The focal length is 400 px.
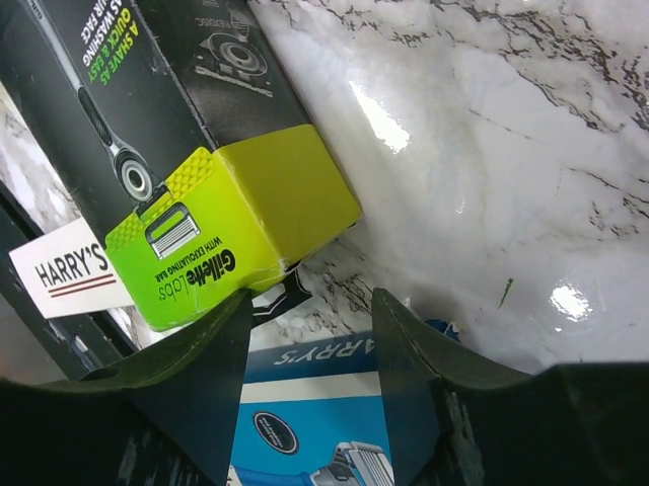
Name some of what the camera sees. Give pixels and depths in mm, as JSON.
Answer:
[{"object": "blue pack", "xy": [325, 425], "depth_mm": 172}]

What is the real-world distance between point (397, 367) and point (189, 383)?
0.159 feet

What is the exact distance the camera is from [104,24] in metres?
0.127

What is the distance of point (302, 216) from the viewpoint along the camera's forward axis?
0.137 metres

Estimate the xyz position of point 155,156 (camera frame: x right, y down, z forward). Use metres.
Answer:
(-0.059, -0.031, 0.137)

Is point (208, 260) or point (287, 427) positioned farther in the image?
point (287, 427)

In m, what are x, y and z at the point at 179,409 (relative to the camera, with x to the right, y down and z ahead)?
(-0.028, 0.032, 0.076)

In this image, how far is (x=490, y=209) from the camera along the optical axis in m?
0.138

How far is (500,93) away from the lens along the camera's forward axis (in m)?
0.124

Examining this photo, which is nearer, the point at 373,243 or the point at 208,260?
the point at 208,260

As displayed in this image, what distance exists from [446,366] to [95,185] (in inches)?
6.04

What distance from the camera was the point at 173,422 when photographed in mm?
73

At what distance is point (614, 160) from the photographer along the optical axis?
0.379 ft

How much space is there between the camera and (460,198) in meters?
0.142

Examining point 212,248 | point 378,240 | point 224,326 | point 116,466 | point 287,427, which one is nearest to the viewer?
point 116,466

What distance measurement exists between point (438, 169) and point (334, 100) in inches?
1.91

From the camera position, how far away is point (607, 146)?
0.377 feet

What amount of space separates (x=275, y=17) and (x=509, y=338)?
15.4 centimetres
